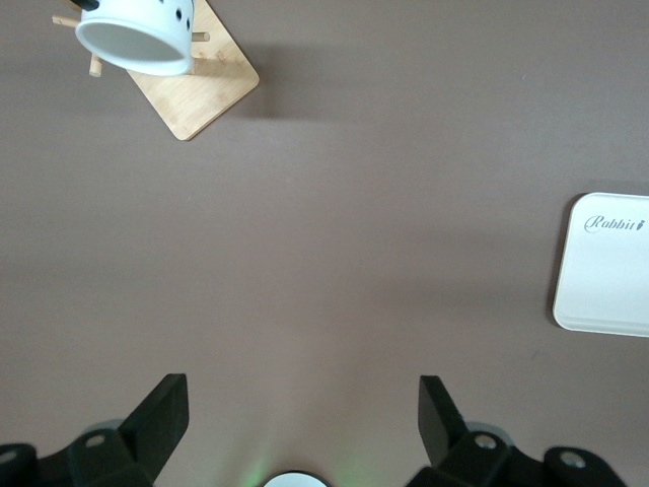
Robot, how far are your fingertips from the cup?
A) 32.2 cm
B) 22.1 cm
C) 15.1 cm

A

